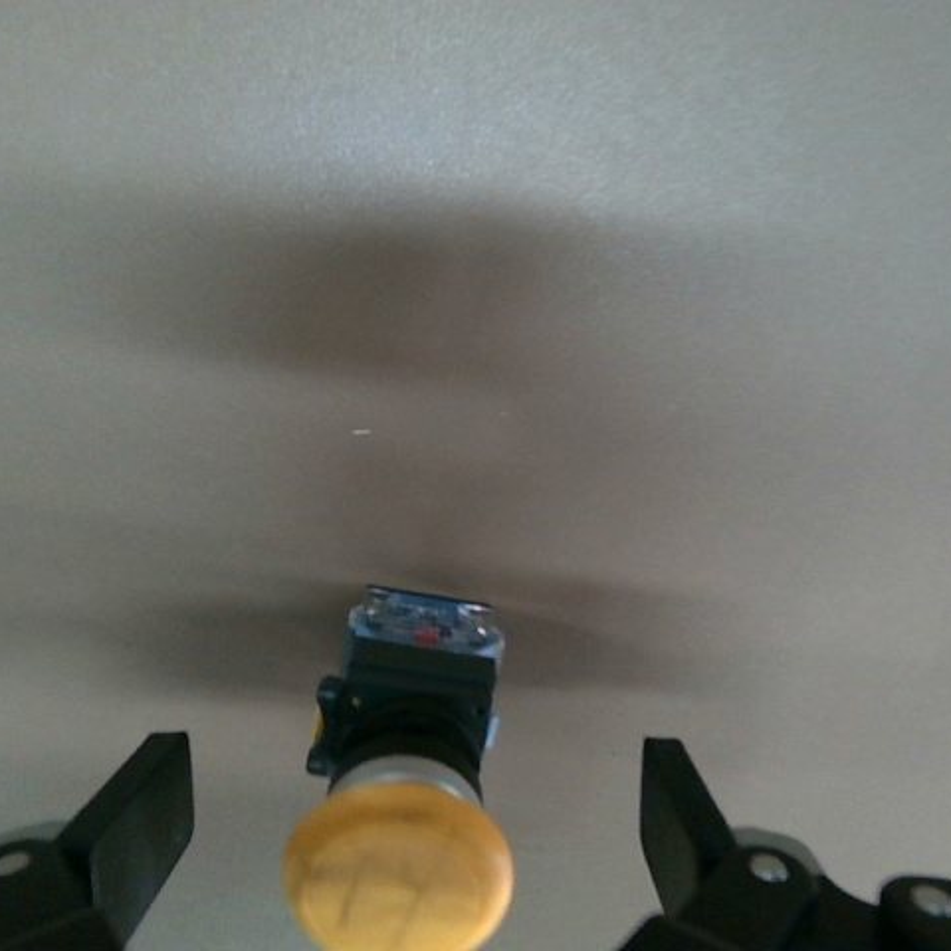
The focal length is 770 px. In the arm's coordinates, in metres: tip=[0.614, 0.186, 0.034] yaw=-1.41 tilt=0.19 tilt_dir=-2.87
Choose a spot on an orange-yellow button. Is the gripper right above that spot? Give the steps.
Orange-yellow button: at (397, 866)
Where the gripper would land: (424, 757)
Gap right in the picture ≈ -0.002 m
Gap up in the picture ≈ 0.011 m (measured parallel to the ground, though from here the point appears below the landing spot)
Picture right, in the arm's axes = (cos(yaw), sin(yaw)) = (cos(-1.41), sin(-1.41)) = (0.160, -0.987)
Picture up, in the arm's axes = (-sin(yaw), cos(yaw)) = (0.987, 0.160)
Move = gap right * picture right + gap up * picture up = -0.002 * (0.160, -0.987) + 0.011 * (0.987, 0.160) = (0.011, 0.004) m
Target = tip + move = (0.614, 0.186) + (0.011, 0.004) = (0.625, 0.190) m
Distance to move = sqrt(0.011^2 + 0.004^2) = 0.012 m
Lined up (within 0.02 m)? 0.012 < 0.02, so yes
